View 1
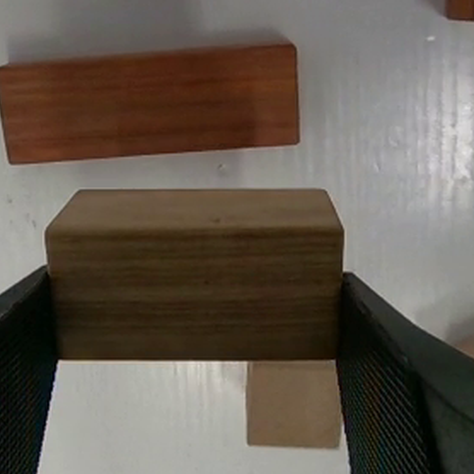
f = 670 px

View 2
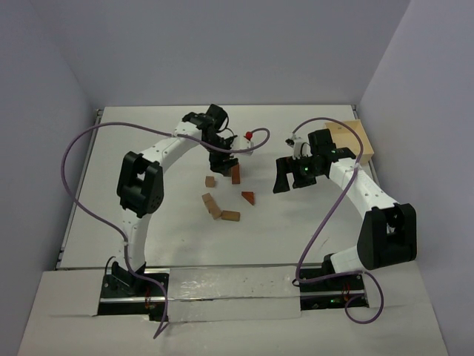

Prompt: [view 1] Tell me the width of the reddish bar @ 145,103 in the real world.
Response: 1.2 inches

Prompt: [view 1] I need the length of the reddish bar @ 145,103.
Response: 3.5 inches

